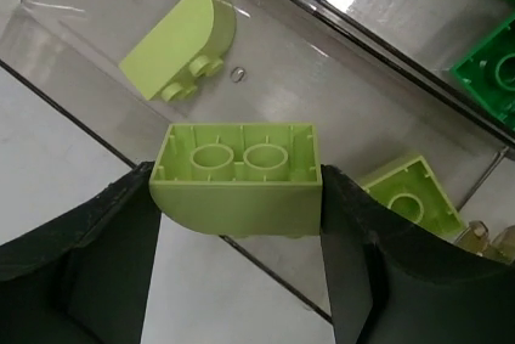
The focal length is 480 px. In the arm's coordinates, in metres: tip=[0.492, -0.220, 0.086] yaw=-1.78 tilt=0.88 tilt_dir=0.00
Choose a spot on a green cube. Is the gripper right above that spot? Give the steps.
Green cube: pixel (226, 179)
Where the gripper would land: (237, 174)
Error right in the picture ≈ 0.000 m
Error up in the picture ≈ 0.000 m
Picture right, in the arm's axes = (cos(yaw), sin(yaw)) = (cos(-1.78), sin(-1.78)) = (-0.208, -0.978)
Picture up, in the arm's axes = (-sin(yaw), cos(yaw)) = (0.978, -0.208)
Move = error right × picture right + error up × picture up = 0.000 × (-0.208, -0.978) + 0.000 × (0.978, -0.208) = (0.000, 0.000) m
New position = tip + move = (0.492, -0.220) + (0.000, 0.000) = (0.492, -0.220) m
Distance to move = √(0.000² + 0.000²) = 0.000 m
Lined up (within 0.02 m)? 0.000 < 0.02, so yes
